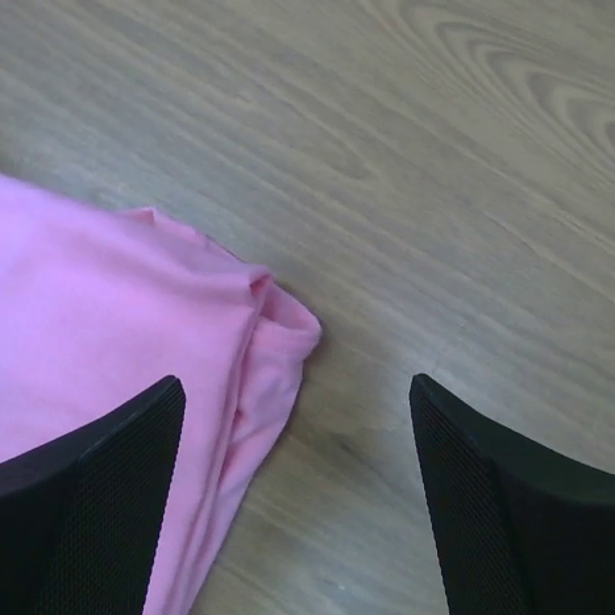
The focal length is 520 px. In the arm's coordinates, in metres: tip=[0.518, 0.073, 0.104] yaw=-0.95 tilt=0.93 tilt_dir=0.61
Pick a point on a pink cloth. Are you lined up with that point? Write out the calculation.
Pink cloth: at (42, 306)
Spot straight below the gripper: (302, 375)
Error right in the picture ≈ -0.114 m
Error up in the picture ≈ 0.033 m
Picture right, in the arm's axes = (cos(yaw), sin(yaw)) = (cos(-0.95), sin(-0.95)) = (0.582, -0.813)
Picture up, in the arm's axes = (-sin(yaw), cos(yaw)) = (0.813, 0.582)
Move = error right · picture right + error up · picture up = -0.114 · (0.582, -0.813) + 0.033 · (0.813, 0.582) = (-0.040, 0.112) m
Target = tip + move = (0.518, 0.073) + (-0.040, 0.112) = (0.478, 0.185) m
Length of the move = √((-0.040)² + 0.112²) = 0.119 m
Lined up (within 0.02 m)? 0.119 ≥ 0.02, so no
